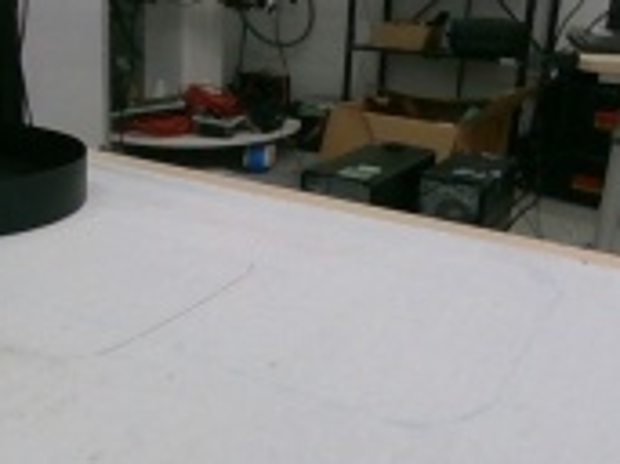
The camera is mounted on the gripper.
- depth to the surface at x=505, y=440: 26 centimetres.
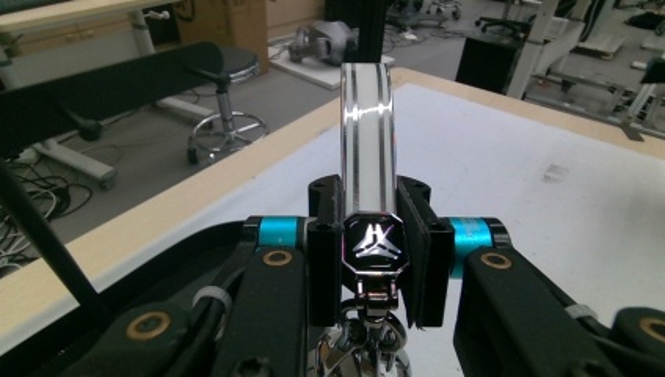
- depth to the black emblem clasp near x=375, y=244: 8 centimetres.
